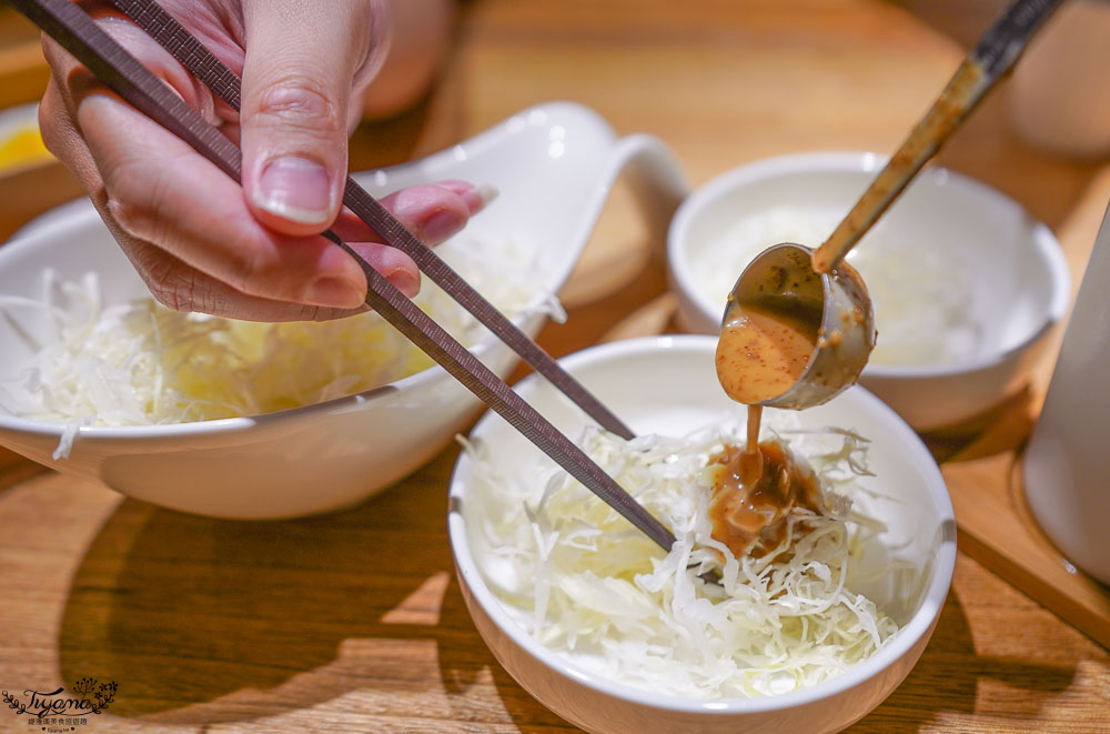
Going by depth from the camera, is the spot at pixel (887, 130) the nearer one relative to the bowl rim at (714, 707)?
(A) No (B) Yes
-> A
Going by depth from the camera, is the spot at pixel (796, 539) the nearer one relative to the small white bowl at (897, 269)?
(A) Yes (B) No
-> A
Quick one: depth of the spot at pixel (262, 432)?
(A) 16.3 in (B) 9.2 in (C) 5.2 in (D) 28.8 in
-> B
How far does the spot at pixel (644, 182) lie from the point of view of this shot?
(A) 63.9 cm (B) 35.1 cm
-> B
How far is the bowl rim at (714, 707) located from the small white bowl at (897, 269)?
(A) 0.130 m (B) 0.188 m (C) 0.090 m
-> B
